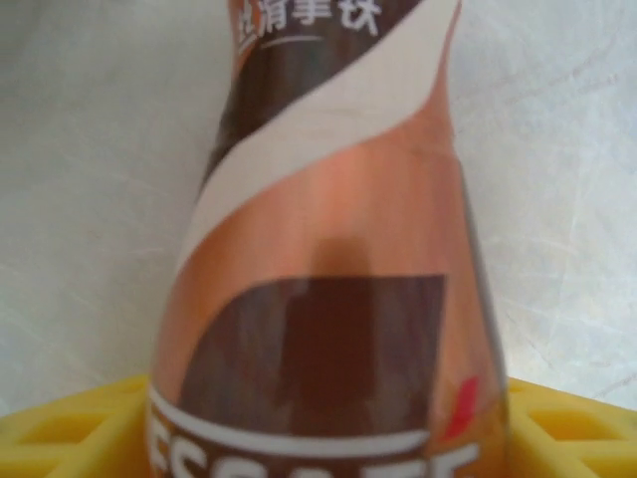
The point at (220, 53) has a depth from the camera of 82 mm.
The z-distance from the camera to the point at (214, 75) is 82 mm.
The estimated depth of the point at (571, 178) from the camera is 98 mm.
